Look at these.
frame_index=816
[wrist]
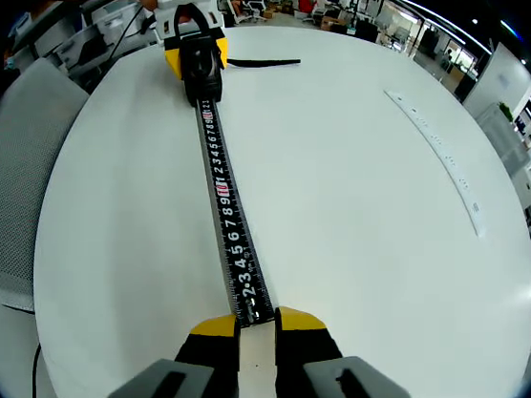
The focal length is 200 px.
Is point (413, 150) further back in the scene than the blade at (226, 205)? yes
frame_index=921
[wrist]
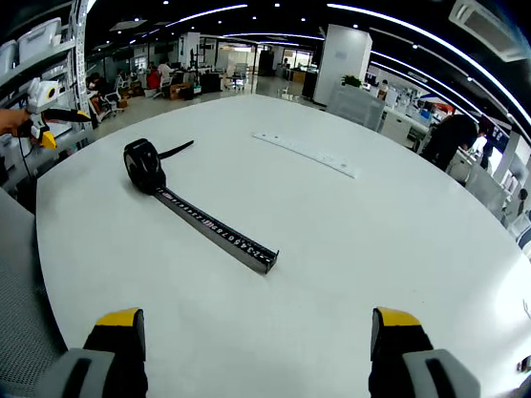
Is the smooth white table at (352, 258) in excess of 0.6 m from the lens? no
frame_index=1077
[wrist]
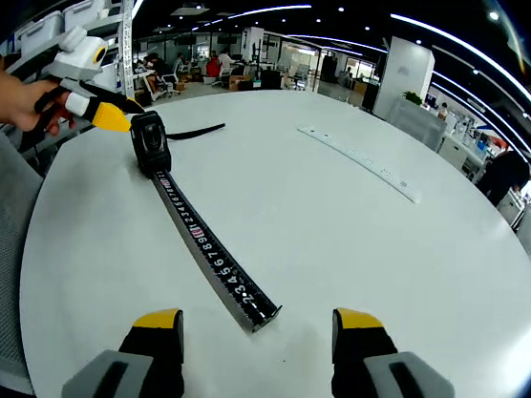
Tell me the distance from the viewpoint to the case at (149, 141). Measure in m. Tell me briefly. Roughly 0.23 m from the viewpoint.
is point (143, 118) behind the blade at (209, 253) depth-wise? yes
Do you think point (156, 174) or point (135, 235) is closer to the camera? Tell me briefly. Should be point (135, 235).
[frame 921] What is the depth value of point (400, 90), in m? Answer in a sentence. I'd say 4.28 m.
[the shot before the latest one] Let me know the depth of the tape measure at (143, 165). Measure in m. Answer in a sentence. It's 0.28 m away.
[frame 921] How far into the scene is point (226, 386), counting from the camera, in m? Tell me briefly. Looks like 0.12 m.
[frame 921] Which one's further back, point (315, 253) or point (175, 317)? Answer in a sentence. Point (315, 253), it's more distant.
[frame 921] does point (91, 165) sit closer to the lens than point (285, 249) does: no
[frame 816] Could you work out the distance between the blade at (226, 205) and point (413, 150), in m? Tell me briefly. Around 0.26 m.
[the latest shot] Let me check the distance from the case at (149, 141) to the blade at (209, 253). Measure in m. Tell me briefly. Just about 0.18 m.
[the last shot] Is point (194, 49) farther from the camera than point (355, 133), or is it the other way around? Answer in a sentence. That's point (194, 49).
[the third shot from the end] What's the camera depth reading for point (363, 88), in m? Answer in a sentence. I'd say 0.28 m.
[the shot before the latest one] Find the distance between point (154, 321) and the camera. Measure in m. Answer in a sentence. It's 0.16 m away.
